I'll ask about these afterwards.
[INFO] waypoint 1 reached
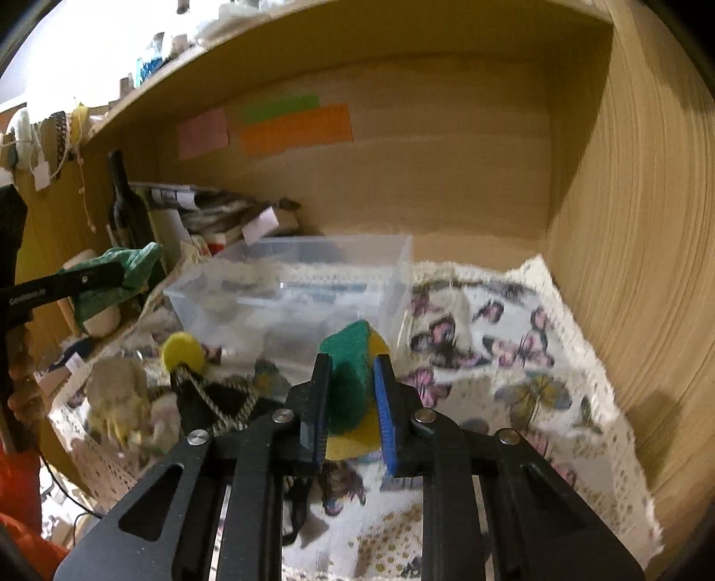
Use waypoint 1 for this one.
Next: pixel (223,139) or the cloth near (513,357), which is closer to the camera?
cloth near (513,357)
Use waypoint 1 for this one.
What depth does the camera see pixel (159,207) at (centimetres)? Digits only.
38.5
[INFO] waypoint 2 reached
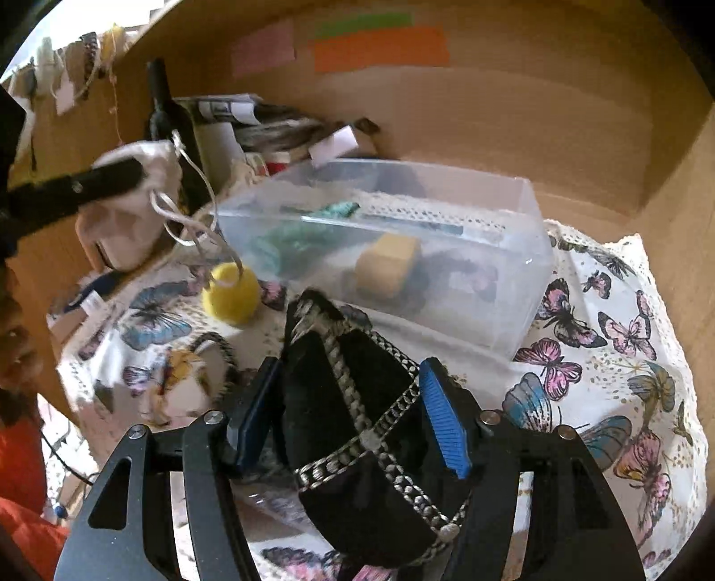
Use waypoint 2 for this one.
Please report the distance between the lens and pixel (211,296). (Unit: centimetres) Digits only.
18.7
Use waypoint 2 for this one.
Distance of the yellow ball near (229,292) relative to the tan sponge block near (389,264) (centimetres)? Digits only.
11.4
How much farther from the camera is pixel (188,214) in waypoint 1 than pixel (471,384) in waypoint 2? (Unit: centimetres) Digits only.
24.4
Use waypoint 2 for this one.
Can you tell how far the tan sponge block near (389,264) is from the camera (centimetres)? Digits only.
16.1
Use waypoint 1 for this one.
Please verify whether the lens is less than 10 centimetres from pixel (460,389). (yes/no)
no
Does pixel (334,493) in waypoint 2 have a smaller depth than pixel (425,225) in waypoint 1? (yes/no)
yes
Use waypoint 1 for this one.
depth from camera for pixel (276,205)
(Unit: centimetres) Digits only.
43.2
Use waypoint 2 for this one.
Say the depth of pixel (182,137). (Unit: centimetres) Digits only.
27.1
